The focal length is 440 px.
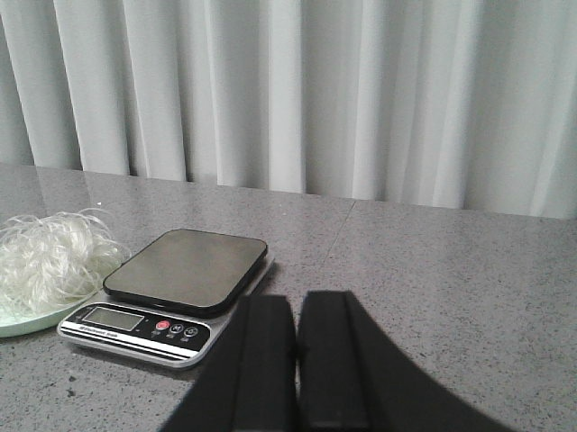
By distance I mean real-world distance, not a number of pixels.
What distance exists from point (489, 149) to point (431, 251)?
0.212 m

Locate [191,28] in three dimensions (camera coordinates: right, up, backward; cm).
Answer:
(-15.9, 30.1, -75.6)

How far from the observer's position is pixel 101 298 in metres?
0.445

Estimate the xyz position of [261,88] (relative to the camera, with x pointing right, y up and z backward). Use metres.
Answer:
(-0.041, 0.202, -0.765)

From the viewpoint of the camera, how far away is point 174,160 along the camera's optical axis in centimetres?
84.8

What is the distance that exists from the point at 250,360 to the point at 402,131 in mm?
670

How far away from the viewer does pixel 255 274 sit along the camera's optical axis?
48.4cm

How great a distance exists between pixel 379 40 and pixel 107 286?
0.494m

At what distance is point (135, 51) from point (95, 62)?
9.8 cm

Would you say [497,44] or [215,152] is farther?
[215,152]

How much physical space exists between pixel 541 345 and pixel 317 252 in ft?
0.863

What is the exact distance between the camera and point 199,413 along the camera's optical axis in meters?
0.067

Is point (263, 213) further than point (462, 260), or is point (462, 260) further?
point (263, 213)

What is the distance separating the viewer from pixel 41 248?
0.457 metres

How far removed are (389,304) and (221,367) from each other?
41.7 cm

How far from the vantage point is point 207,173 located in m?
0.848

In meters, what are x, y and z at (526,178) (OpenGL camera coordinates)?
(0.362, 0.041, -0.674)

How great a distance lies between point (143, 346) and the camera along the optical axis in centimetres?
38.3

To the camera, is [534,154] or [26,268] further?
[534,154]

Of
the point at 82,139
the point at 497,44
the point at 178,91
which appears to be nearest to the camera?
the point at 497,44

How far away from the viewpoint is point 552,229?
636 millimetres

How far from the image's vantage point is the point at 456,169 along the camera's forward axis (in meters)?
0.691

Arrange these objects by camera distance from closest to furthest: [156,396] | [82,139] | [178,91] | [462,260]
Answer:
1. [156,396]
2. [462,260]
3. [178,91]
4. [82,139]
